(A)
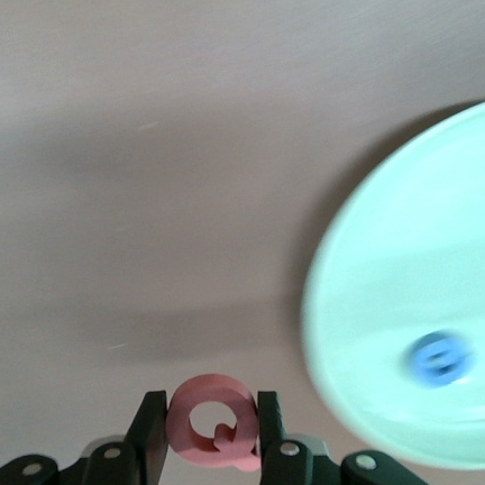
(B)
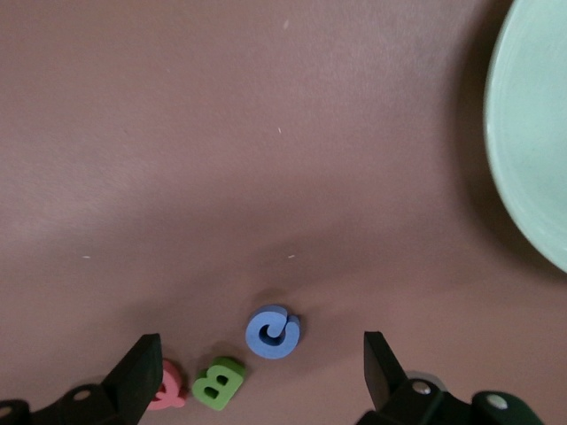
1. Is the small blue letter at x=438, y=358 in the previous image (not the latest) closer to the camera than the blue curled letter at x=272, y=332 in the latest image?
No
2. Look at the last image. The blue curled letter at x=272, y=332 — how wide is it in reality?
Approximately 3.2 centimeters
